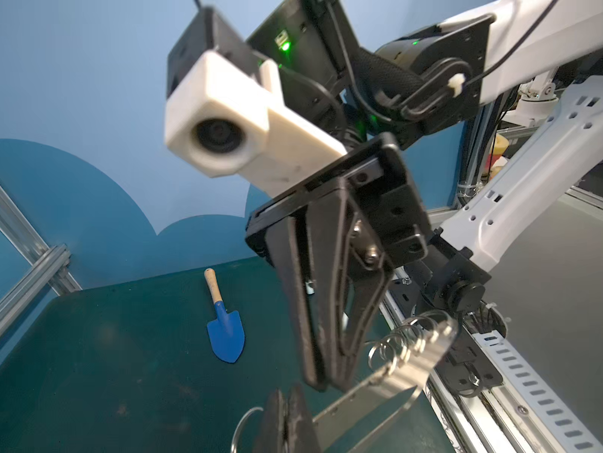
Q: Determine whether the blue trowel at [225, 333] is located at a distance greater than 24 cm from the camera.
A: Yes
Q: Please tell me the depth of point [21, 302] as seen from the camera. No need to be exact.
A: Along the camera's viewing axis, point [21, 302] is 42 cm out.
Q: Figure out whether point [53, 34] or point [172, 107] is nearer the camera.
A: Looking at point [172, 107] and point [53, 34], the camera sits closer to point [172, 107].
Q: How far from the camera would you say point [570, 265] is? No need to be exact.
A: In camera coordinates, point [570, 265] has a depth of 52 cm.
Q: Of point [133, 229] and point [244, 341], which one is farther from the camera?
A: Of point [244, 341] and point [133, 229], the more remote from the camera is point [133, 229].
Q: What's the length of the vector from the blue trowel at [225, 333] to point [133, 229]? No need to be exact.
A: The blue trowel at [225, 333] and point [133, 229] sit about 33 cm from each other.
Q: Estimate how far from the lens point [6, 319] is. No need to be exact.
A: The distance from the camera to point [6, 319] is 39 cm.
